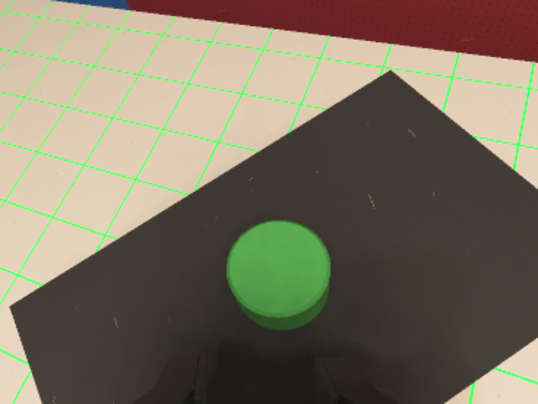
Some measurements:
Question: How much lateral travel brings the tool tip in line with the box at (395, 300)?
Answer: right 0.058 m

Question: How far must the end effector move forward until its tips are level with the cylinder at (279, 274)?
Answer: 0.036 m

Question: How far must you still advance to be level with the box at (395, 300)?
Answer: 0.045 m

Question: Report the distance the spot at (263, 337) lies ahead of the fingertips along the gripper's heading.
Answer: 0.044 m

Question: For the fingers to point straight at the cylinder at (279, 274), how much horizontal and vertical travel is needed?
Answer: right 0.010 m / up 0.021 m

